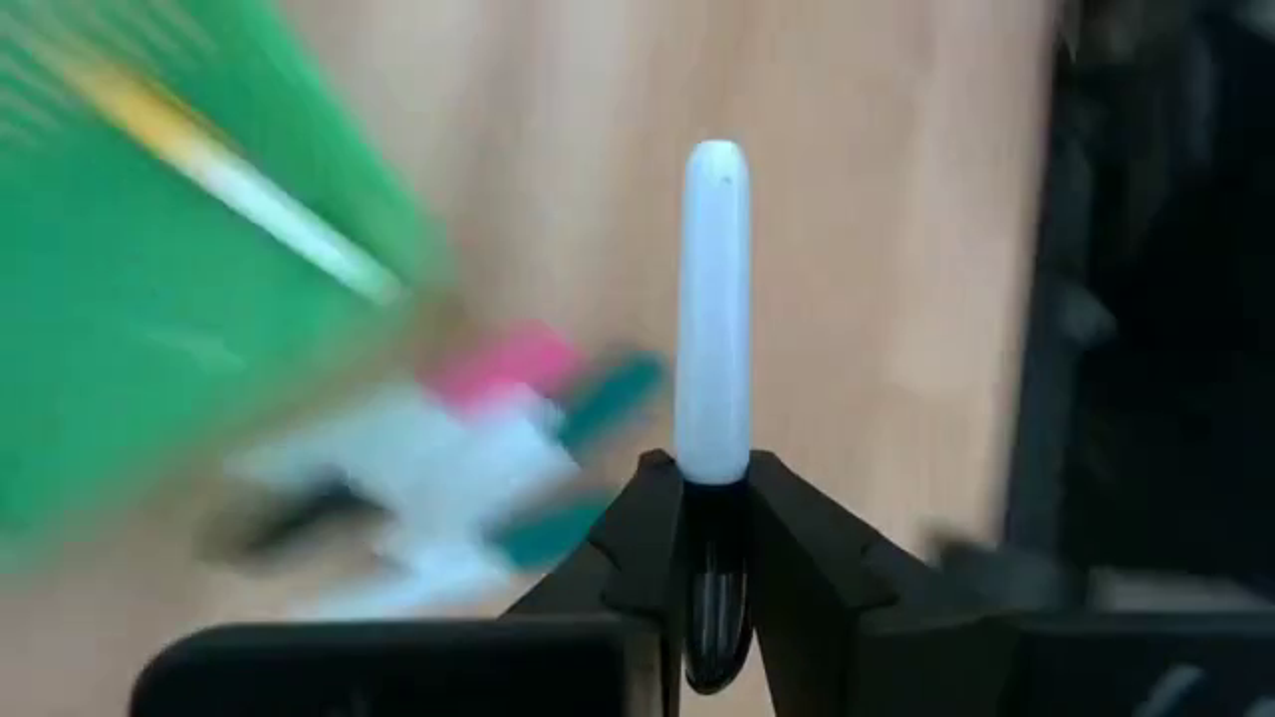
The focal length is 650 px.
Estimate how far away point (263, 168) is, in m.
0.176
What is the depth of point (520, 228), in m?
0.187
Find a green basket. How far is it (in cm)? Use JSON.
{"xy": [170, 317], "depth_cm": 16.7}
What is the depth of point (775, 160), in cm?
20.8
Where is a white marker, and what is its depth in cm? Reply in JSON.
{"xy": [714, 349], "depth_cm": 9.5}
